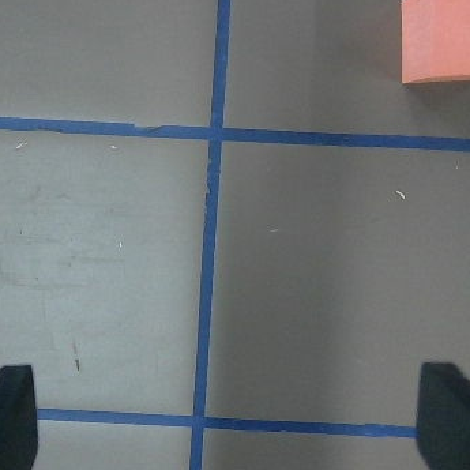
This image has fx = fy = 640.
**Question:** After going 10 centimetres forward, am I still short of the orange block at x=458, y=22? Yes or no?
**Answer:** yes

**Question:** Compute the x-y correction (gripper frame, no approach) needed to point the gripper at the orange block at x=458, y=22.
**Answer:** 16.7 centimetres right / 11.3 centimetres up

